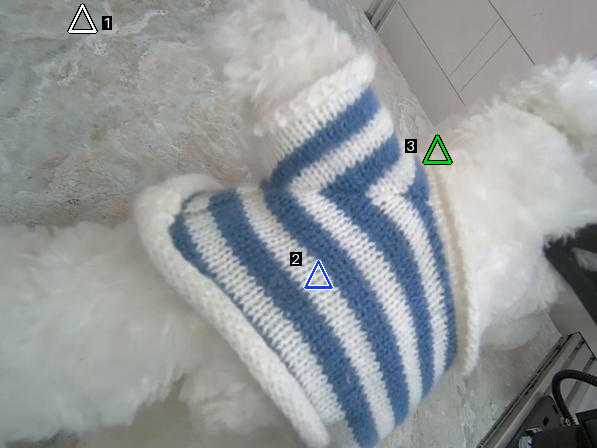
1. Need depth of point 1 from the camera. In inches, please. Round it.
15in
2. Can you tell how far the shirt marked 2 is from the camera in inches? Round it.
4in
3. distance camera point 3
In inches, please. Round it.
5in
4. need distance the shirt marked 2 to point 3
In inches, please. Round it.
3in
